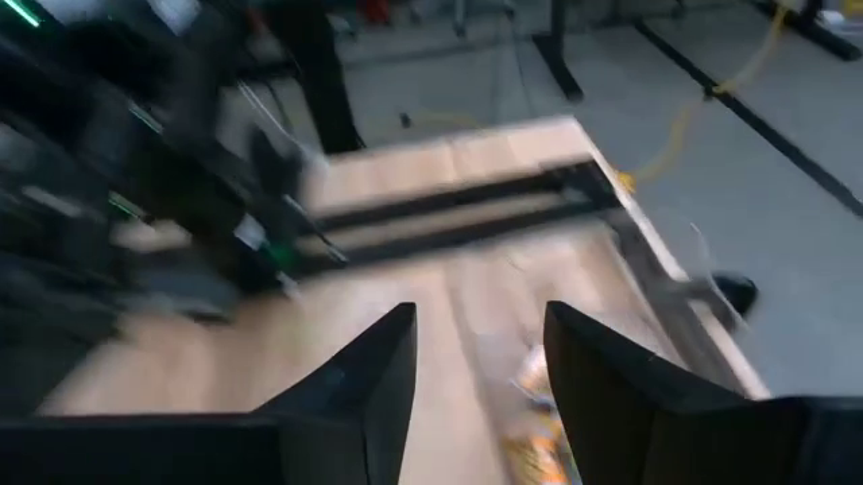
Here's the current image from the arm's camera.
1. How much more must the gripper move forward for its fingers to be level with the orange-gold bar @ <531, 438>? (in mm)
145 millimetres
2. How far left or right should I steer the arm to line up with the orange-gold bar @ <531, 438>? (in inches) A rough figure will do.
right by 2 inches
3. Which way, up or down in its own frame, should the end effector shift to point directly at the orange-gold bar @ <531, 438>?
down
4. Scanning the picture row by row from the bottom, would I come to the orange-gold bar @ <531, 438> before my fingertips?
yes
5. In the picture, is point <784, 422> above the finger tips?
no
